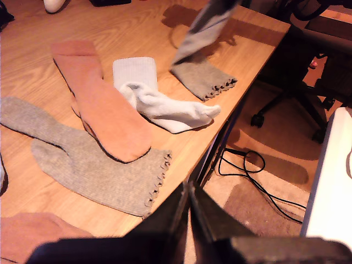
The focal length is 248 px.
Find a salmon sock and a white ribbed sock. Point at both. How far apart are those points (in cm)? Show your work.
Salmon sock: at (102, 105), depth ≈ 32.5 cm
White ribbed sock: at (160, 99), depth ≈ 33.2 cm
Gap across the image ≈ 7.6 cm
Depth gap = 33.2 - 32.5 = 0.7 cm
Straight-line distance = √(gap across the image² + depth gap²) = √(7.6² + 0.7²) = 7.6 cm
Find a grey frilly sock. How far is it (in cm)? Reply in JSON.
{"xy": [88, 161], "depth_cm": 29.0}
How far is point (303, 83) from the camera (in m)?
1.629
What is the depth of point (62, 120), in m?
0.329
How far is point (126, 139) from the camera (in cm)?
30.1
